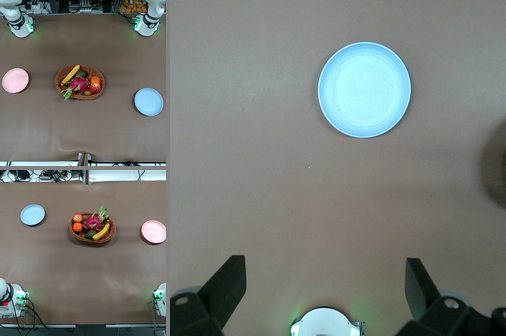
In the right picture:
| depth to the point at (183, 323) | 87 mm. |
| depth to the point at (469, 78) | 584 mm. |
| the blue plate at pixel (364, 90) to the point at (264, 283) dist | 561 mm. |
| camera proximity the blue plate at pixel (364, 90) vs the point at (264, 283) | The blue plate at pixel (364, 90). |
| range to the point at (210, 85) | 622 mm. |
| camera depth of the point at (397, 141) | 623 mm. |
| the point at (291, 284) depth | 723 mm. |
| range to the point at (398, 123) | 614 mm. |
